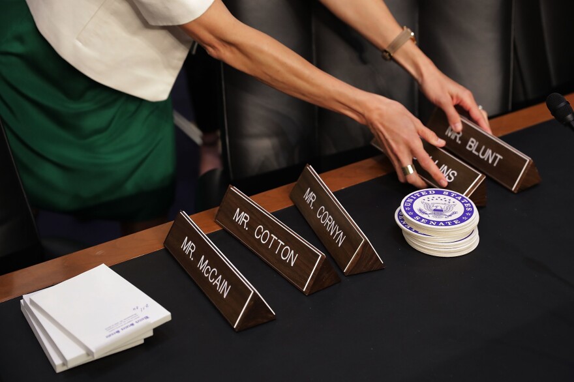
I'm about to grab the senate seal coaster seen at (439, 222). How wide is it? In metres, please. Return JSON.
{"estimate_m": 0.11}
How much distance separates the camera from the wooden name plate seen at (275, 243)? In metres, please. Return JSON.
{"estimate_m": 1.24}
